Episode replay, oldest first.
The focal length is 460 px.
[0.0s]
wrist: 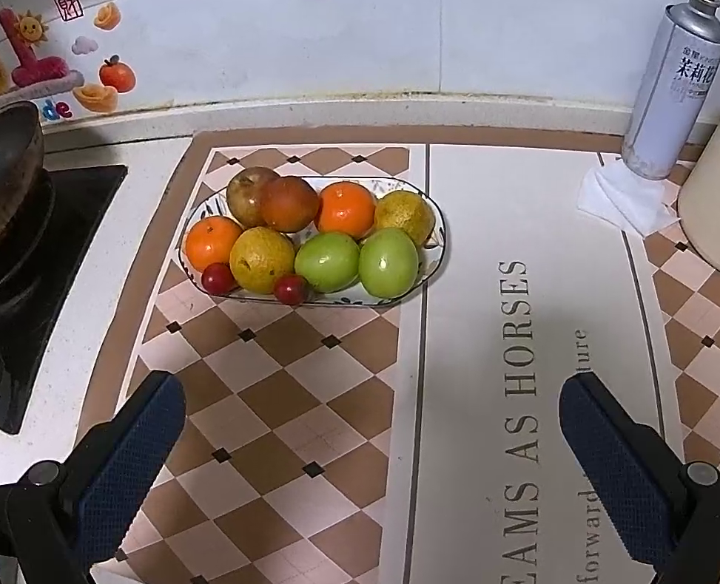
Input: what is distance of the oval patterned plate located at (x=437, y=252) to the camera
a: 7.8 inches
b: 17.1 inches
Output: b
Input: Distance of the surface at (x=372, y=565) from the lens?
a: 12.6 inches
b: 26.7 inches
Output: a
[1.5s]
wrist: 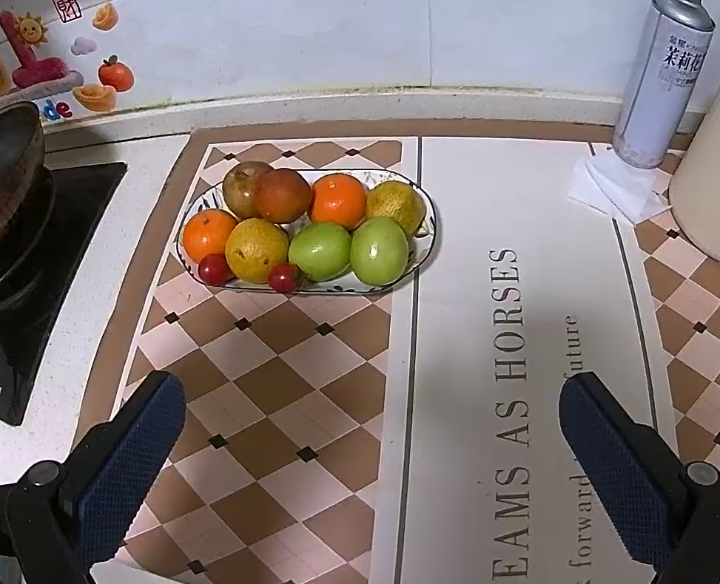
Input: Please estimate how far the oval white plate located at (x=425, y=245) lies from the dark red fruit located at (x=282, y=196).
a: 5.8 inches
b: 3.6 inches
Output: a
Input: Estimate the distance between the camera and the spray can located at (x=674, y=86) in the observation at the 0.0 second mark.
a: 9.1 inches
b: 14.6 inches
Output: b
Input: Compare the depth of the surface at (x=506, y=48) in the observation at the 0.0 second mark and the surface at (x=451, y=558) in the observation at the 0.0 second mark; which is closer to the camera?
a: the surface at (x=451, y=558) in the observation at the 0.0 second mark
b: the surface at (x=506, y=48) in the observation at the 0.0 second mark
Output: a
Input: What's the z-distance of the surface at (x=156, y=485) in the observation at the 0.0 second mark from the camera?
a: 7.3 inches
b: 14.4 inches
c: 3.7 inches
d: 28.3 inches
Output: b
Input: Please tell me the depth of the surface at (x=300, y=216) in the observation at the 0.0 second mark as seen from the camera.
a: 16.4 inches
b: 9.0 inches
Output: a
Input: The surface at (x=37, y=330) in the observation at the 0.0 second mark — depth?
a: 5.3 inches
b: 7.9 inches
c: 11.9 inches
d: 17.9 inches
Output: d
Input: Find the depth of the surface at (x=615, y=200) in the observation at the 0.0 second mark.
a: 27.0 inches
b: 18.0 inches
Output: b
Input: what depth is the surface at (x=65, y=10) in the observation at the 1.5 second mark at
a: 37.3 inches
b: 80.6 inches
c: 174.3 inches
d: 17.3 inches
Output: d
